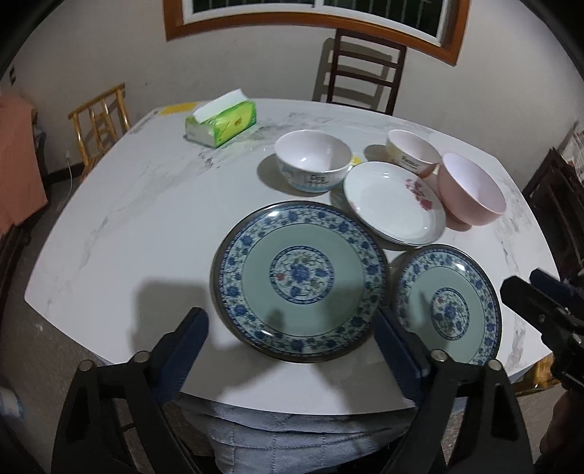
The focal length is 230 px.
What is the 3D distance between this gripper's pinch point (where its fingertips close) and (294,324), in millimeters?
102

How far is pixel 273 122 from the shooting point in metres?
0.468

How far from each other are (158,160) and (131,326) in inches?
13.22

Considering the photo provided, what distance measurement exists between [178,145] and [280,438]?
54.9cm

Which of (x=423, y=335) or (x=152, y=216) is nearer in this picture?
(x=423, y=335)

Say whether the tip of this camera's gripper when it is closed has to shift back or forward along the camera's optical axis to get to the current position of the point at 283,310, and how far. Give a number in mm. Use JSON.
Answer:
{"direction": "forward", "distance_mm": 100}

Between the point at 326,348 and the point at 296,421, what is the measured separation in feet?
0.327

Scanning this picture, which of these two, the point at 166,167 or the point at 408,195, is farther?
the point at 166,167

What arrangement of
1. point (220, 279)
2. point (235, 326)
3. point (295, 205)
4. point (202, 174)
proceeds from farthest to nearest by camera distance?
point (202, 174)
point (295, 205)
point (220, 279)
point (235, 326)

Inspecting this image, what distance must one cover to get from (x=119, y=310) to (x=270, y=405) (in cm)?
21.7

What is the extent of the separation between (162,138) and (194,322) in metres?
0.532

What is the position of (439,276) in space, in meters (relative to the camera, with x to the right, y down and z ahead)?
(0.203, 0.039, 0.257)

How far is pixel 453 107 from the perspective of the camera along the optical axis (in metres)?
0.890

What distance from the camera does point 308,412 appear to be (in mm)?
178

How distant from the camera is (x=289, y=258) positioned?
0.871 feet

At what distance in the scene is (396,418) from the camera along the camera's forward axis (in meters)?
0.184

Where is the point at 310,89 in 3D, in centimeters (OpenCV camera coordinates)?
(10.2, -83.7, 96.5)

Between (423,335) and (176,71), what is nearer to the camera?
(423,335)

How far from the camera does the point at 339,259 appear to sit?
0.268 meters

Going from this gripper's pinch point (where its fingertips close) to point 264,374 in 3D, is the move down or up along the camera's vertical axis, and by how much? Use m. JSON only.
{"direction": "down", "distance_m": 0.091}

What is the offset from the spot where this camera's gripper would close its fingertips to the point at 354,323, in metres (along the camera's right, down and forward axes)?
(0.066, 0.044, 0.089)

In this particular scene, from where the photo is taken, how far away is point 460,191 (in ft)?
0.845

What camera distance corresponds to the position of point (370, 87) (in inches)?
36.27

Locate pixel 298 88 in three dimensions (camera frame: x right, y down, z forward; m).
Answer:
(0.041, -0.837, 0.962)

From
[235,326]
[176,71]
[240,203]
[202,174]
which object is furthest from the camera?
[176,71]

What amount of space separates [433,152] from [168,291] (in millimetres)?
507

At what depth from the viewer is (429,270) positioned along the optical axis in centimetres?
26.0
